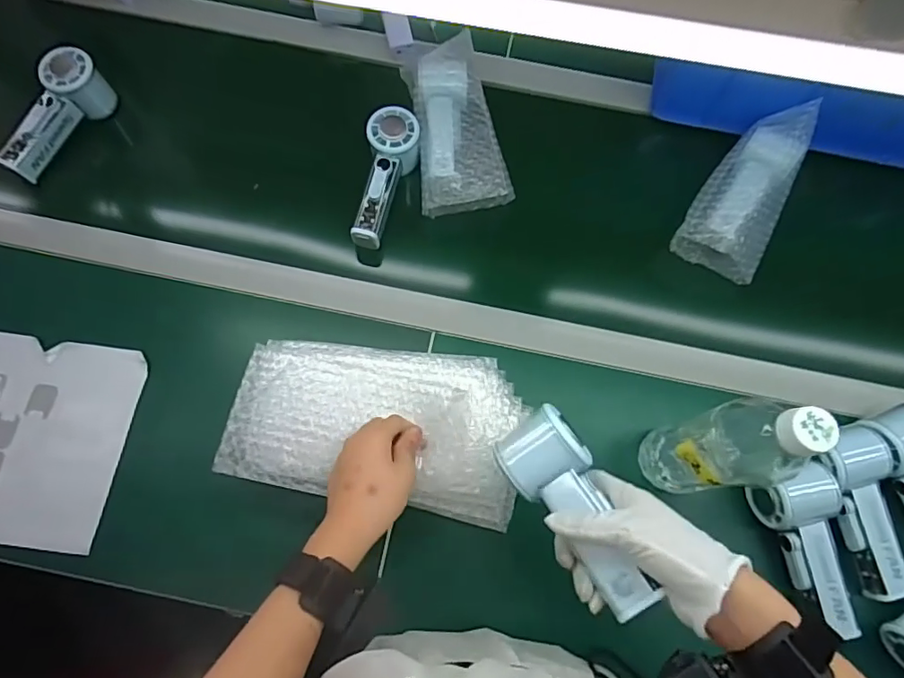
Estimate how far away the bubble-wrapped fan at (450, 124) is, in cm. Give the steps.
Edge pixels: (426, 52), (470, 210)
Real size ≈ 19.0 cm
Size in pixels = √((470 − 426)² + (210 − 52)²) = 164 px
Focal length ≈ 530 px
Depth = focal length × real size / size in pixels = 530 × 19.0 / 164 = 61.4 cm
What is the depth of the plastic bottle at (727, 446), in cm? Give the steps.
Edge pixels: (638, 452), (840, 434)
Real size ≈ 16.4 cm
Size in pixels = √((840 − 638)² + (452 − 434)²) = 203 px
Depth = focal length × real size / size in pixels = 530 × 16.4 / 203 = 42.8 cm
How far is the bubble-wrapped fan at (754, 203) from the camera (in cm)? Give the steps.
Edge pixels: (816, 98), (734, 283)
Real size ≈ 22.9 cm
Size in pixels = √((816 − 734)² + (283 − 98)²) = 202 px
Depth = focal length × real size / size in pixels = 530 × 22.9 / 202 = 60.1 cm
